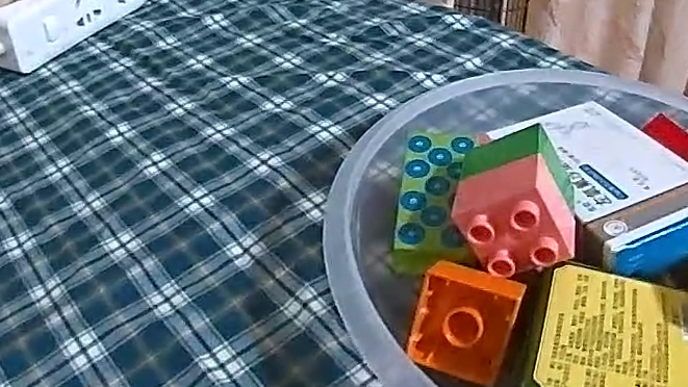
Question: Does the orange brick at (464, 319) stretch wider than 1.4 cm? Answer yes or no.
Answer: Yes.

